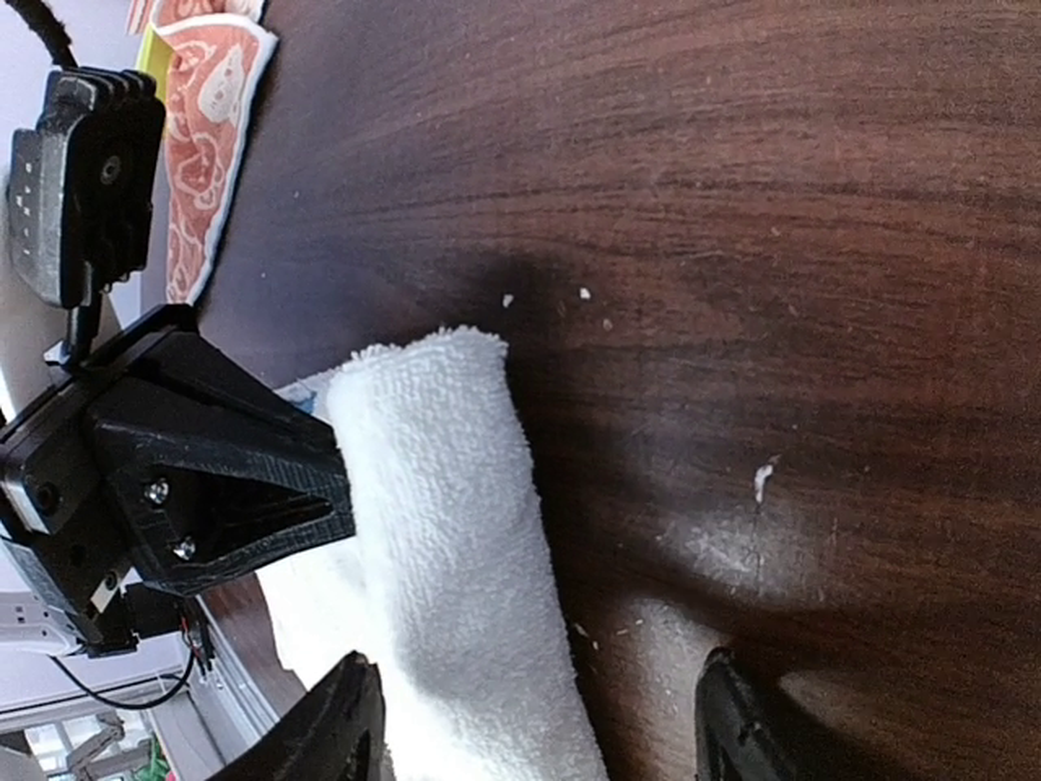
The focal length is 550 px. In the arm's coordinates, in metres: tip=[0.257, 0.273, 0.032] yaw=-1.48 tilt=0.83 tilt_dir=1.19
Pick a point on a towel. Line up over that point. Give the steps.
Towel: pixel (443, 589)
Where the gripper would land: (576, 659)
Gap right in the image ~ -0.015 m
Gap up in the image ~ 0.017 m
Image right, in the arm's axes = (cos(yaw), sin(yaw)) = (cos(-1.48), sin(-1.48)) = (0.091, -0.996)
Image up, in the arm's axes = (-sin(yaw), cos(yaw)) = (0.996, 0.091)
Move = gap right * image right + gap up * image up = -0.015 * (0.091, -0.996) + 0.017 * (0.996, 0.091) = (0.016, 0.016) m
Goal = tip + move = (0.257, 0.273) + (0.016, 0.016) = (0.273, 0.289) m
Distance to move = sqrt(0.016**2 + 0.016**2) = 0.023 m
Lined up to begin with (within 0.02 m)? 0.023 >= 0.02, so no
